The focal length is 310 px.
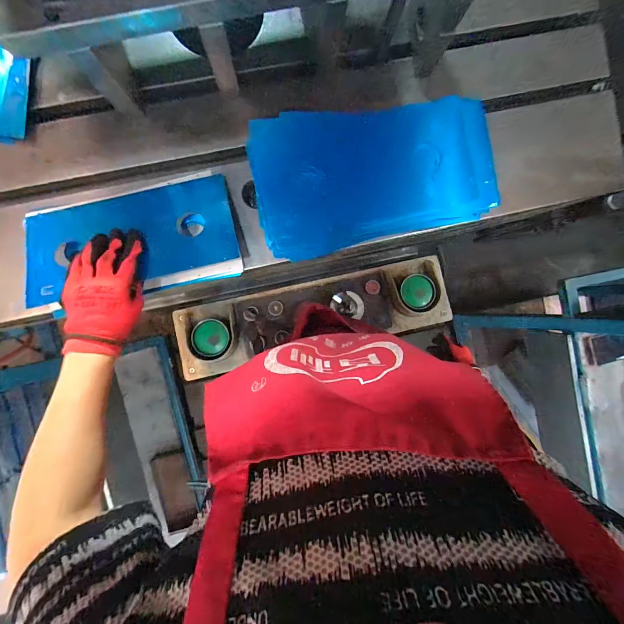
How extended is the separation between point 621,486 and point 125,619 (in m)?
1.069

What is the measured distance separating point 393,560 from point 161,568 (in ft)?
0.517

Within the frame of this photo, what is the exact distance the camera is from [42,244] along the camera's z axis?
444 mm

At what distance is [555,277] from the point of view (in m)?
1.209

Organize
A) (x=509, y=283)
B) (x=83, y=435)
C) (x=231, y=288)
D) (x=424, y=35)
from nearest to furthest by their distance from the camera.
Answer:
1. (x=83, y=435)
2. (x=424, y=35)
3. (x=231, y=288)
4. (x=509, y=283)

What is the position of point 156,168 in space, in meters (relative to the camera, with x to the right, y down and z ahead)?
(-0.245, -0.227, 0.488)

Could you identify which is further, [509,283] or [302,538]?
[509,283]

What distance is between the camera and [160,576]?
20.3 centimetres

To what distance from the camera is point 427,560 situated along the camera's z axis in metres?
0.165

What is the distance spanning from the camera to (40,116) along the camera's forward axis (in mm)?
454

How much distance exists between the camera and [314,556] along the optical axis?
17.4 cm

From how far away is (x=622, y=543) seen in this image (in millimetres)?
190

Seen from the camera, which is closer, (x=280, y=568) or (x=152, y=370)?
(x=280, y=568)

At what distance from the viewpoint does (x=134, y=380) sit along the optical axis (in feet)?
4.228

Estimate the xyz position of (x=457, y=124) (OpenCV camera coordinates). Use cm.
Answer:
(21.4, -27.5, 45.5)

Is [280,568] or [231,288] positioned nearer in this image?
[280,568]

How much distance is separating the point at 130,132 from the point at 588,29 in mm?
772

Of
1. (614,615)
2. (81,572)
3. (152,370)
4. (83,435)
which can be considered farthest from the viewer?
(152,370)

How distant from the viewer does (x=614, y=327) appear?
0.780 meters

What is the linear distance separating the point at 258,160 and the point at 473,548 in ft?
1.474

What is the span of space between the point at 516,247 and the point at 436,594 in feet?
4.886

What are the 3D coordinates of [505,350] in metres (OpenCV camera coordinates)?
(0.817, 0.162, 1.310)

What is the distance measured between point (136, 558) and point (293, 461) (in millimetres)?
140
